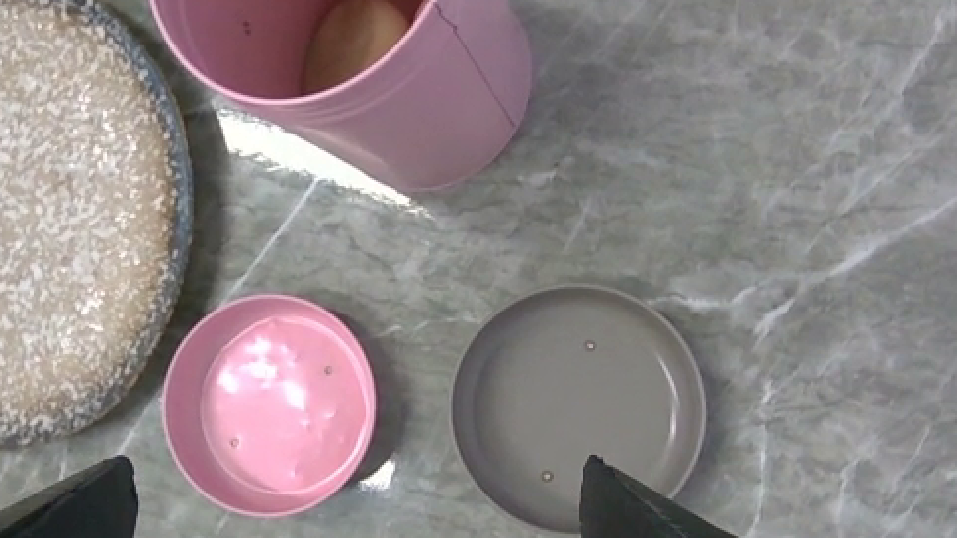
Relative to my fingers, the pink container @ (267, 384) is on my left.
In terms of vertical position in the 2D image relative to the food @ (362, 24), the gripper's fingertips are further down.
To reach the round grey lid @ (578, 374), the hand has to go right.
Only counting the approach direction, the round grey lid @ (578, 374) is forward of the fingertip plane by 15.9 cm.
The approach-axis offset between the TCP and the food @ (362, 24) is 27.1 cm.
